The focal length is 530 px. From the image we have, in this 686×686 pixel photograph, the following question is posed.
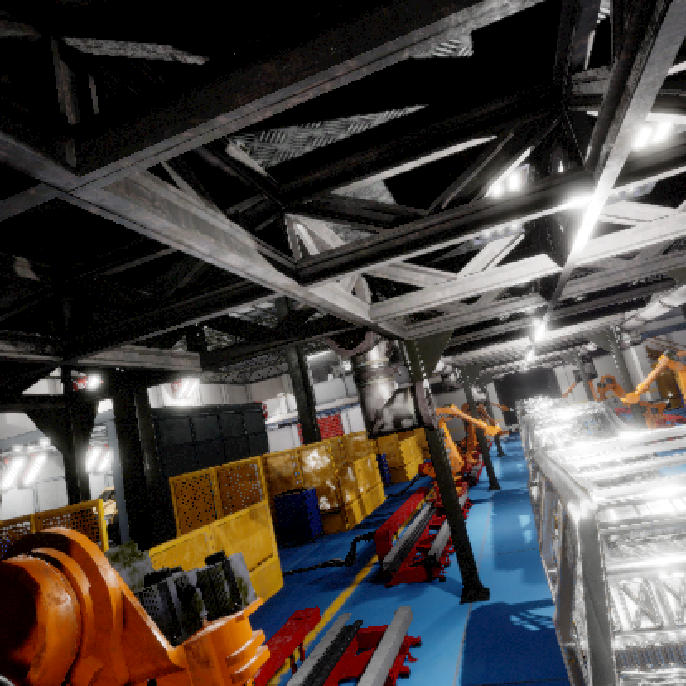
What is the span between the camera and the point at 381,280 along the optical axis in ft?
22.6

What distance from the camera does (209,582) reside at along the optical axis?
4.74 ft

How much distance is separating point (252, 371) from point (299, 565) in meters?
35.4

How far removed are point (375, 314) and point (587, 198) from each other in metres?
2.73

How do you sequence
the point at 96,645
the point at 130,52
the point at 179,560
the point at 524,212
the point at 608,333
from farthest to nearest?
1. the point at 608,333
2. the point at 179,560
3. the point at 524,212
4. the point at 130,52
5. the point at 96,645

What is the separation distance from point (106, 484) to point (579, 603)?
83.1ft

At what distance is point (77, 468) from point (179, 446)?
1262cm

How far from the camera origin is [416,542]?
972 centimetres

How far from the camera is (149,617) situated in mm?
1310

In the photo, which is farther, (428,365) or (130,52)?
(428,365)

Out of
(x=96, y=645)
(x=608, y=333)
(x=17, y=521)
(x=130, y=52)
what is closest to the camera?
(x=96, y=645)

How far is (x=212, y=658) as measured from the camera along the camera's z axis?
4.33 ft

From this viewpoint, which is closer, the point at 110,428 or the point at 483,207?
the point at 483,207

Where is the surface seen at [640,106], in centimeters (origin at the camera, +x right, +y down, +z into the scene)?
(122, -98, 217)

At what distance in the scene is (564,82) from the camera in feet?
9.87

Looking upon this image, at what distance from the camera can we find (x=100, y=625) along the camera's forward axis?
1.27m

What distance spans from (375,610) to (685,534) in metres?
4.23

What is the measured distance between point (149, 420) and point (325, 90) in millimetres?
8039

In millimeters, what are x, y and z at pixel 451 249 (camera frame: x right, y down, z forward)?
(1306, -1145, 6396)

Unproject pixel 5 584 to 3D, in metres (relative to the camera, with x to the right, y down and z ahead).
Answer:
(-0.79, 0.56, 1.25)

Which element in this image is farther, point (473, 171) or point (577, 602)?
point (577, 602)

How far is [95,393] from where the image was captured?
6.53m

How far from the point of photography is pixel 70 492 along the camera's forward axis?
633cm
